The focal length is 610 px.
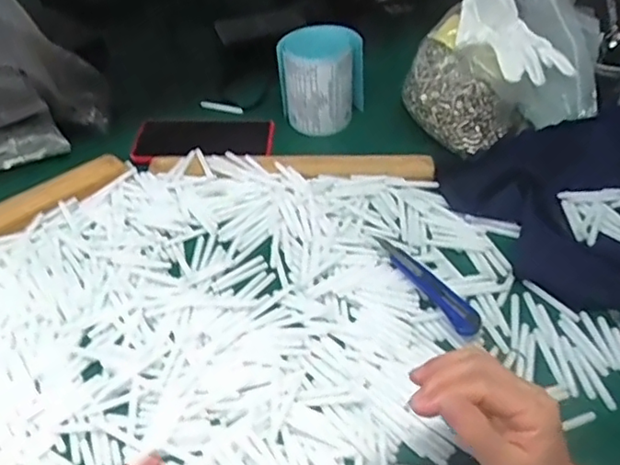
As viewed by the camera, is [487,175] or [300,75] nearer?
[487,175]

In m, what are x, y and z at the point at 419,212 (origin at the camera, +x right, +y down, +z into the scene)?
(0.114, -0.021, 0.629)

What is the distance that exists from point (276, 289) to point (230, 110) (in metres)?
0.306

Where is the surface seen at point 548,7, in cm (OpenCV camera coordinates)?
(26.2, -24.7, 66.5)

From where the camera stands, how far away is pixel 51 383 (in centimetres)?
50.2

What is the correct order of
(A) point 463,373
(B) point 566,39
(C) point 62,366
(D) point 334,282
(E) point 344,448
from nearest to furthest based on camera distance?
(A) point 463,373
(E) point 344,448
(C) point 62,366
(D) point 334,282
(B) point 566,39

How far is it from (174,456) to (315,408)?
0.366 ft

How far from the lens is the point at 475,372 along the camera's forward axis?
0.370 meters

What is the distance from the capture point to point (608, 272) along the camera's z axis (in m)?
0.568

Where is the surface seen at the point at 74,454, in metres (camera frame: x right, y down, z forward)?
(-0.180, 0.169, 0.462)

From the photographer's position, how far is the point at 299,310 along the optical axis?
54.9cm

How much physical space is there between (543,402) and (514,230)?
258mm

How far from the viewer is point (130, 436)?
0.466m

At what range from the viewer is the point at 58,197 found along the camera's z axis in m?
0.645

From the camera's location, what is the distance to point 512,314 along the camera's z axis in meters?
0.538

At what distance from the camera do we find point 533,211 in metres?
0.602

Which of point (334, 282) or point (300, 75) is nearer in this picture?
point (334, 282)

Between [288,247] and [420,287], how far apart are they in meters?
0.140

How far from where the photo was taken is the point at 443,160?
680 millimetres

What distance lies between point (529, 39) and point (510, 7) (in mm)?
41

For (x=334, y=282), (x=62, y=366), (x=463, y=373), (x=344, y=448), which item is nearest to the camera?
(x=463, y=373)

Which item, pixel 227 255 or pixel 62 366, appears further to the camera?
pixel 227 255

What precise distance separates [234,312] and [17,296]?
0.204 metres
